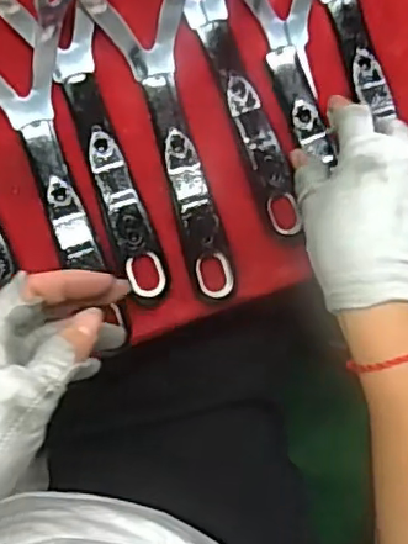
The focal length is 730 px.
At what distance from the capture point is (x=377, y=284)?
390 millimetres

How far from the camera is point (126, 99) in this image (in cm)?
46.3

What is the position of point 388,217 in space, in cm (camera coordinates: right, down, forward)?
(9.9, -2.9, 39.5)

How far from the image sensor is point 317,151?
18.63 inches

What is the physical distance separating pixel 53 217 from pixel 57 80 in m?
0.086

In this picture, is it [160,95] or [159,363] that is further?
[159,363]

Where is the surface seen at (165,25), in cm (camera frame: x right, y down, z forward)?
(-2.5, -15.8, 46.4)

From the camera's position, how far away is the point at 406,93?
1.635 ft

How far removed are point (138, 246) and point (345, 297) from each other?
0.437 ft

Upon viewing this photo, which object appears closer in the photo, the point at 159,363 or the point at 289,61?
the point at 289,61

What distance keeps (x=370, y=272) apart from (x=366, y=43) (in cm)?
18.4

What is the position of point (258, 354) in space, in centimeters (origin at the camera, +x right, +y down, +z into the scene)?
(3.9, 6.0, 54.2)

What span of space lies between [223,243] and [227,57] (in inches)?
4.76

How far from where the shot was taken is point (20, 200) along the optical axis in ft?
1.483

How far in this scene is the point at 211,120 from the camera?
47.1 centimetres

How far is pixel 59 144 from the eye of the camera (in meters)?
0.454

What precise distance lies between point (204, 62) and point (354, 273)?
17.5cm

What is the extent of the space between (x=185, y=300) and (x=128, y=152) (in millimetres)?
101

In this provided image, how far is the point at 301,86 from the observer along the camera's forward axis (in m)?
0.481

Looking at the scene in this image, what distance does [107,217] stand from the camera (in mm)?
453
